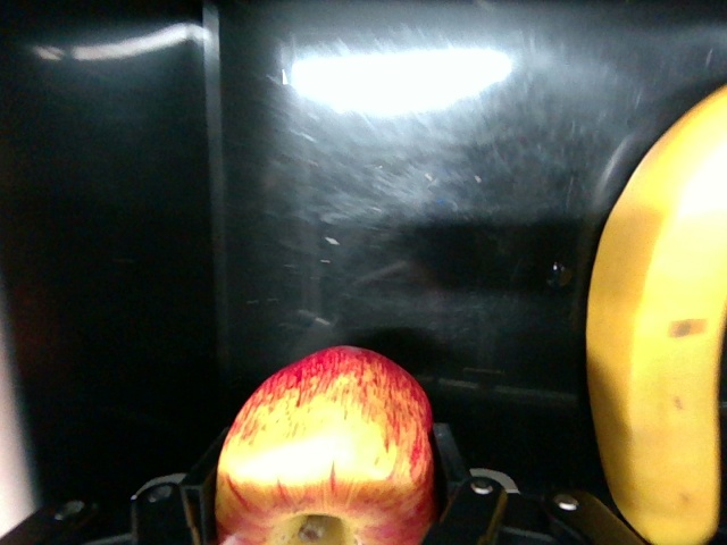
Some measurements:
distance from the box floor at (x=397, y=227) to pixel (x=228, y=374):
0.112 meters
banana position in the image:
(x=659, y=353)
red-and-yellow apple (x, y):
(x=327, y=449)
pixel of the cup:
not in frame
